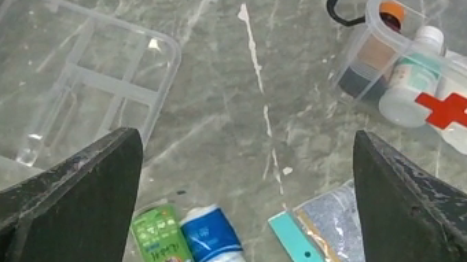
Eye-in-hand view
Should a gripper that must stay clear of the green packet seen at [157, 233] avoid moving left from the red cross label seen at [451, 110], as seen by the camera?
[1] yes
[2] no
1
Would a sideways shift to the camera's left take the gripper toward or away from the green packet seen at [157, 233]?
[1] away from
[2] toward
2
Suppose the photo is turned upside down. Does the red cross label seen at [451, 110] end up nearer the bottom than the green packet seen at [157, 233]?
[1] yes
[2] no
1
